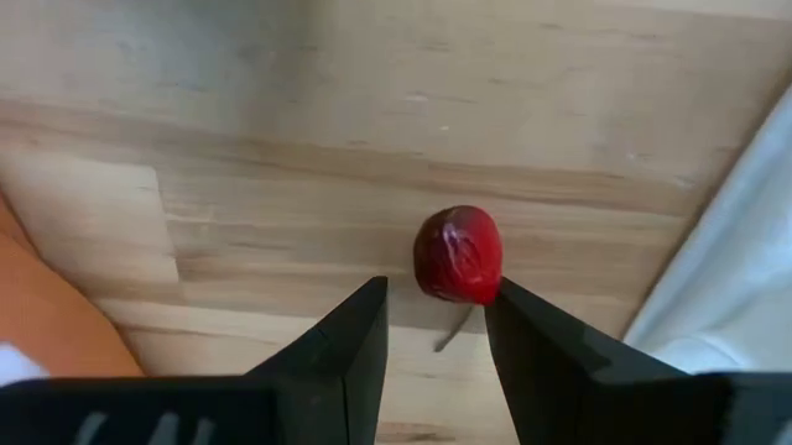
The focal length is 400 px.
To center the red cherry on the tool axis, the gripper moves 0.002 meters right and 0.016 meters up.
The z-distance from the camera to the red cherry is 0.093 meters.
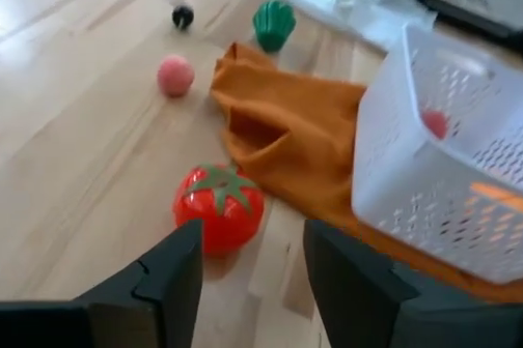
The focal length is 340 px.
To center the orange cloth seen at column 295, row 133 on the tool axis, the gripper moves 0.036 meters right and 0.003 meters up.
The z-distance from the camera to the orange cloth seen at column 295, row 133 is 0.240 meters.
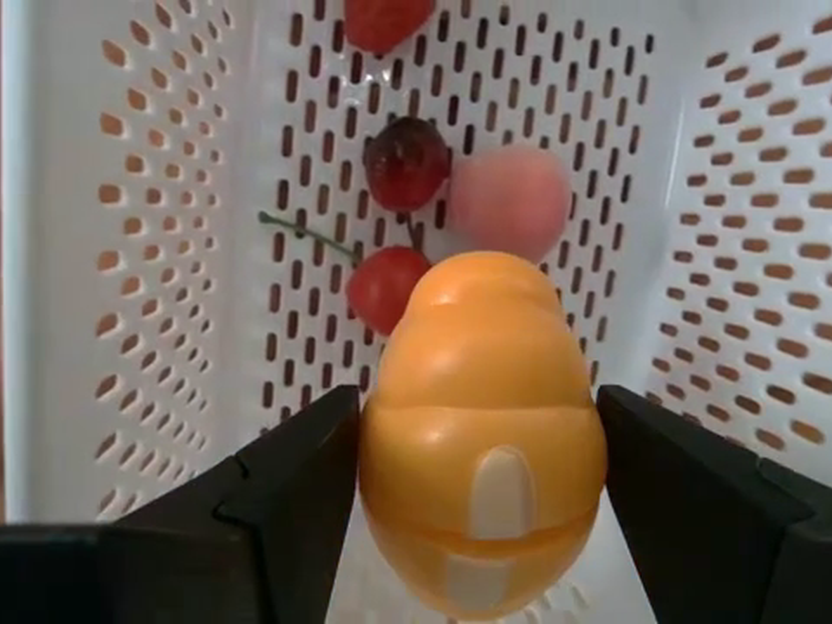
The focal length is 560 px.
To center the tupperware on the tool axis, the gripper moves 0.065 meters right and 0.017 meters up.
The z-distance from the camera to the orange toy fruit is 0.085 meters.
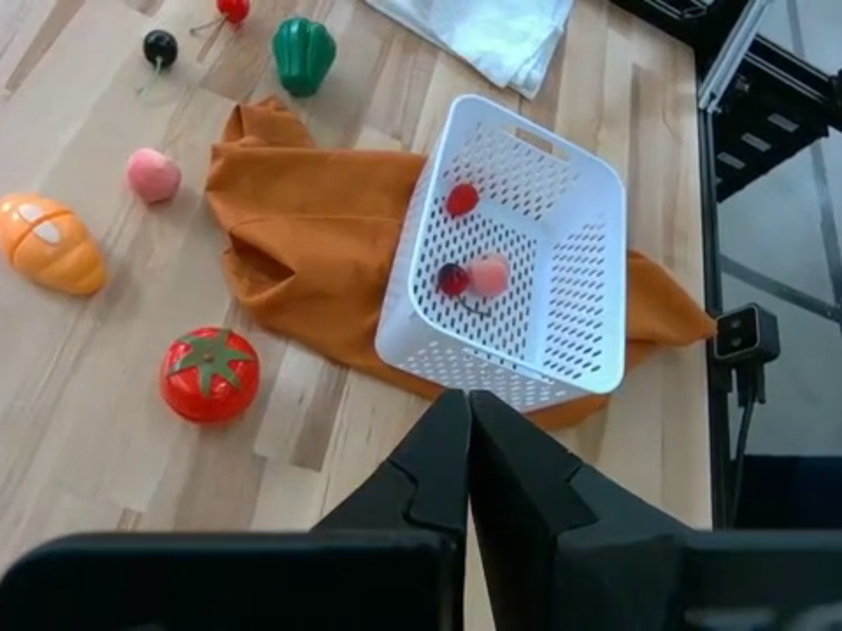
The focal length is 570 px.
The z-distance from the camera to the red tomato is 0.307 meters.
